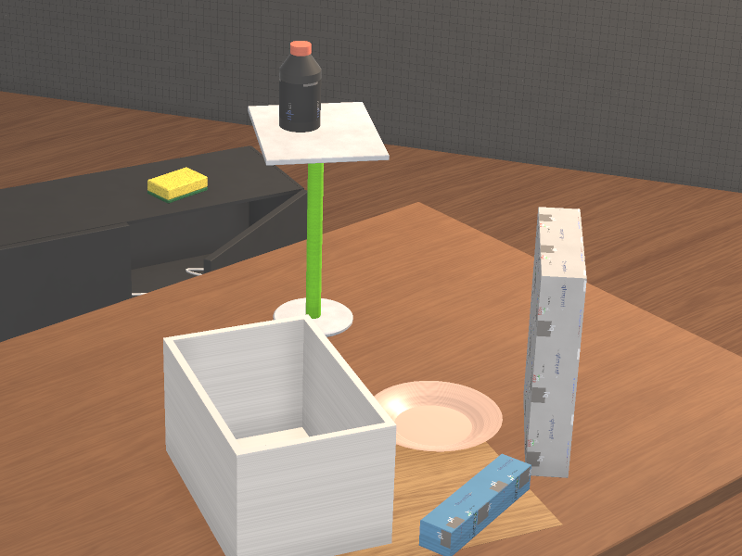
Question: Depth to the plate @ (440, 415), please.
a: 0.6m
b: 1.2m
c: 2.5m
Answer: c: 2.5m

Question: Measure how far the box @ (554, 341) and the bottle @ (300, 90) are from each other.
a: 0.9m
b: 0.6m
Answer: b: 0.6m

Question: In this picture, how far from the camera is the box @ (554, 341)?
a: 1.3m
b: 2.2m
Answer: b: 2.2m

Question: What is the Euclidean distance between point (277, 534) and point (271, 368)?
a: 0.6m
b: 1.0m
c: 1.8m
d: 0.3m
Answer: d: 0.3m

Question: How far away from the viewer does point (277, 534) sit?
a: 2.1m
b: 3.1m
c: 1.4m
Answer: a: 2.1m

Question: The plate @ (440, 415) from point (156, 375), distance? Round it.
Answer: 0.4m

